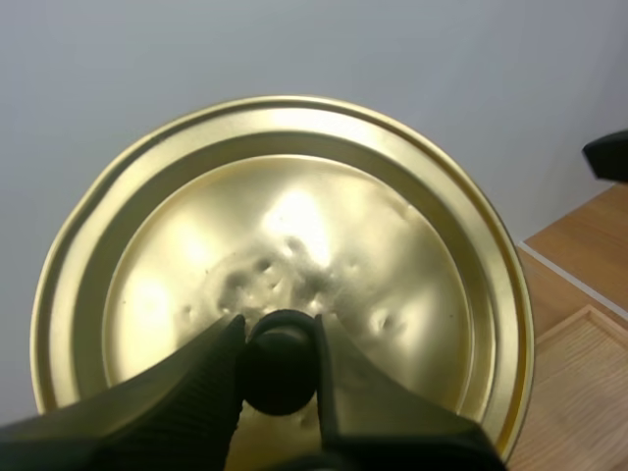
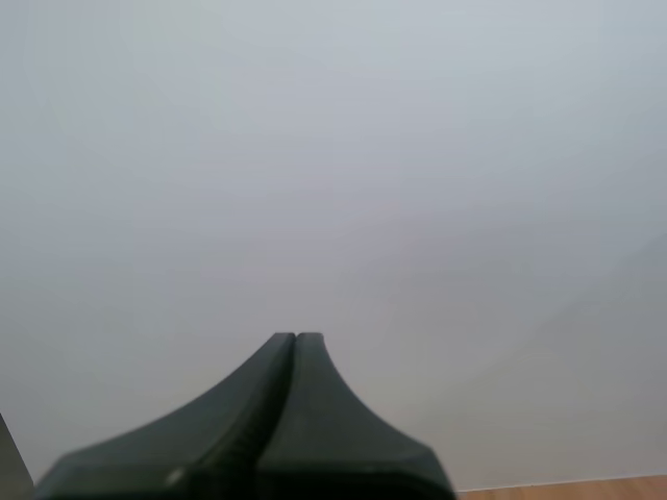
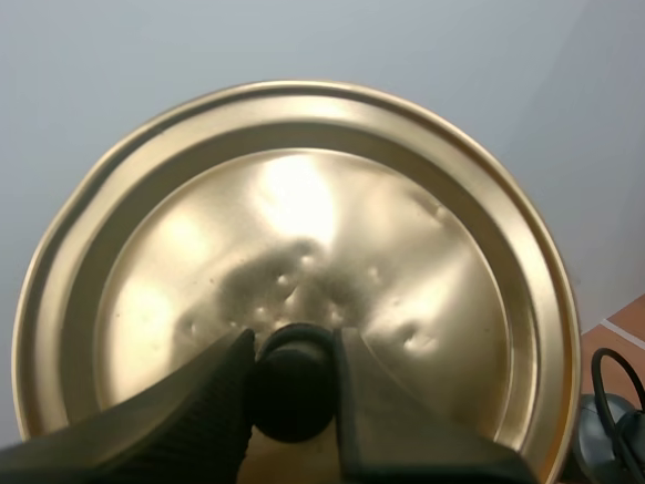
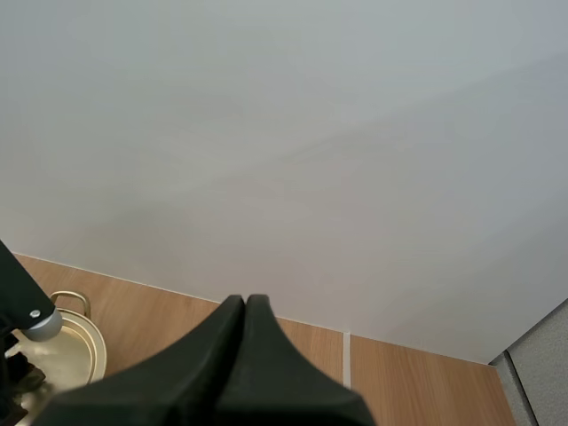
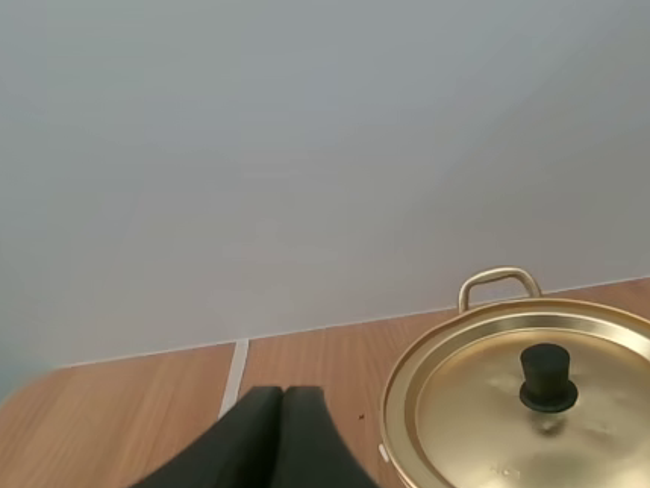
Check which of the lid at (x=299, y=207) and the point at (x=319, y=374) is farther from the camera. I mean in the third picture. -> The lid at (x=299, y=207)
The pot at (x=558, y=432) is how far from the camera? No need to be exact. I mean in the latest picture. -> Approx. 27 cm
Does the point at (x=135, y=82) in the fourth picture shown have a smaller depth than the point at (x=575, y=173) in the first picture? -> Yes
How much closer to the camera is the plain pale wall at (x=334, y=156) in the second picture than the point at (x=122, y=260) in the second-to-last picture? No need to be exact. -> 10 cm
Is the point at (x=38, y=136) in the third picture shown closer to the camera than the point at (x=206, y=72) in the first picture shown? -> No
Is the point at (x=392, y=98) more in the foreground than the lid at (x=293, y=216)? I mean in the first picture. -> No
